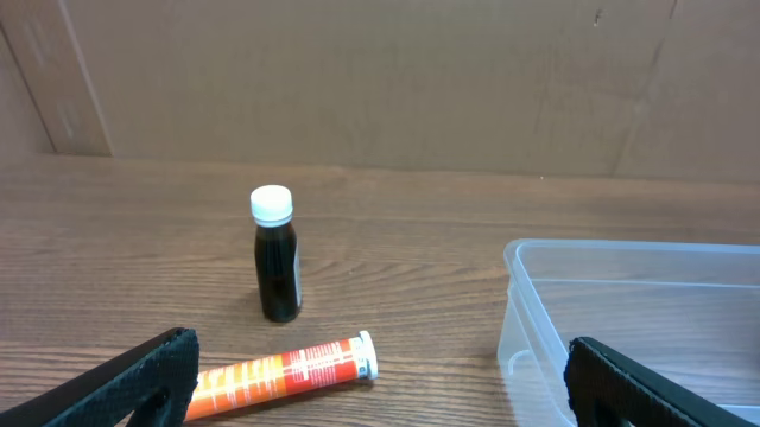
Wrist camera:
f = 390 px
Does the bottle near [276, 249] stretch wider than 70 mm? no
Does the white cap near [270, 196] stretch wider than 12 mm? yes
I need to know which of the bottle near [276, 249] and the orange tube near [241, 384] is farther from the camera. The bottle is further away.
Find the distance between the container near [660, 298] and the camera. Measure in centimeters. Around 29.4 cm.
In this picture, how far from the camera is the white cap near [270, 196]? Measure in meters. 0.284 m from the camera.
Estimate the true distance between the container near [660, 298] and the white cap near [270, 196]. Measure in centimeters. That's roughly 30.7 cm.
